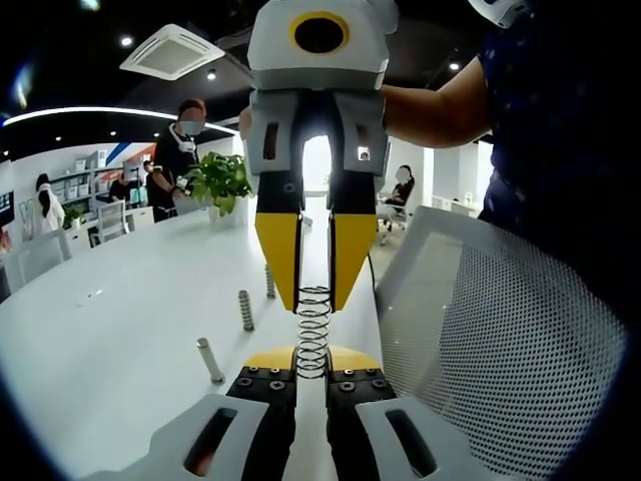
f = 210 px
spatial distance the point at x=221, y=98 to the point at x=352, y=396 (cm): 545
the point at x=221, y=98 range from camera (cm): 363
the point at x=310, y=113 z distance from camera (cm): 12
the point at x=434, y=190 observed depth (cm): 417
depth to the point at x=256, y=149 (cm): 10
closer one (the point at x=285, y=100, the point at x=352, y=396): point at x=352, y=396
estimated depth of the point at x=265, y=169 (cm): 10
